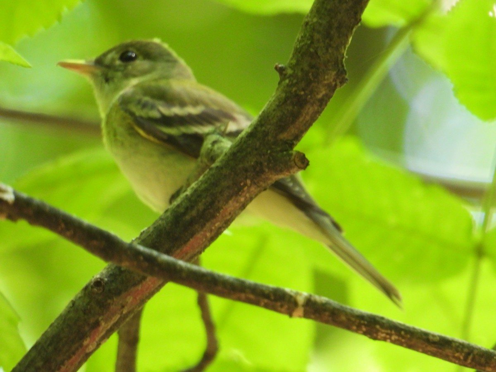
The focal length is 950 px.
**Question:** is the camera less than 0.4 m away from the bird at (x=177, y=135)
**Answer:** Yes

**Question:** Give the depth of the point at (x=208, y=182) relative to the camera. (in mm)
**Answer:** It's roughly 197 mm from the lens.

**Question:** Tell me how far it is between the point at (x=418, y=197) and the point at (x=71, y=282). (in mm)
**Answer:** Approximately 114 mm.

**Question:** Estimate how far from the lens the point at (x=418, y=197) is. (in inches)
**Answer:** Somewhere near 10 in.

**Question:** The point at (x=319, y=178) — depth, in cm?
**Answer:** Roughly 26 cm.

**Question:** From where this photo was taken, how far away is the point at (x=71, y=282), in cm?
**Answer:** The point at (x=71, y=282) sits about 30 cm away.

